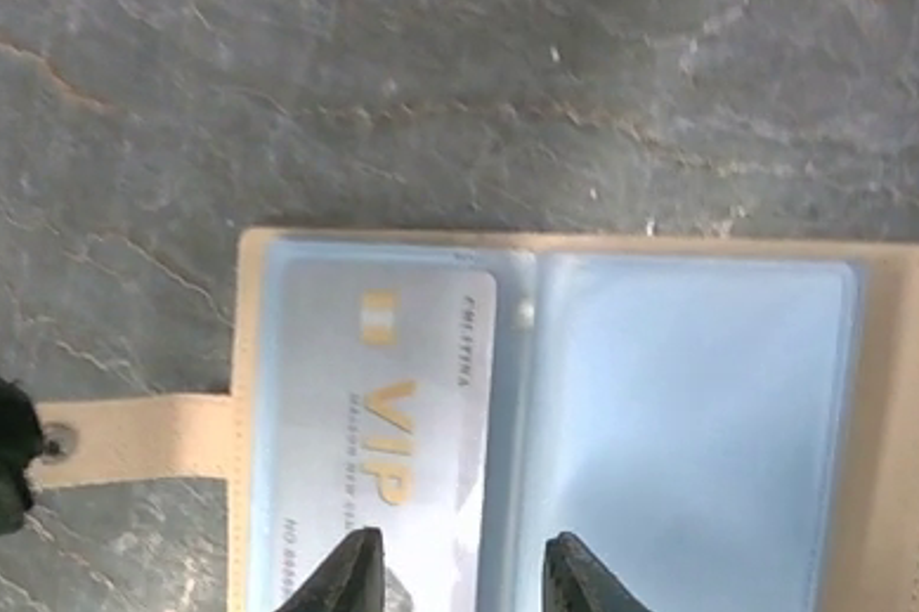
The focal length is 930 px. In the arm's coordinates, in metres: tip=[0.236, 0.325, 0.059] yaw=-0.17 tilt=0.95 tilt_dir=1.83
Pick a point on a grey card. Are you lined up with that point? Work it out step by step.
Grey card: pixel (386, 343)
Spot straight below the gripper: (559, 522)
Offset right in the image ≈ -0.039 m
Offset up in the image ≈ 0.036 m
Image right, in the arm's axes = (cos(yaw), sin(yaw)) = (cos(-0.17), sin(-0.17)) = (0.986, -0.169)
Image up, in the arm's axes = (-sin(yaw), cos(yaw)) = (0.169, 0.986)
Move = offset right · image right + offset up · image up = -0.039 · (0.986, -0.169) + 0.036 · (0.169, 0.986) = (-0.032, 0.042) m
Goal = tip + move = (0.236, 0.325) + (-0.032, 0.042) = (0.204, 0.367) m
Length of the move = √((-0.032)² + 0.042²) = 0.053 m
Lined up (within 0.02 m)? 0.053 ≥ 0.02, so no
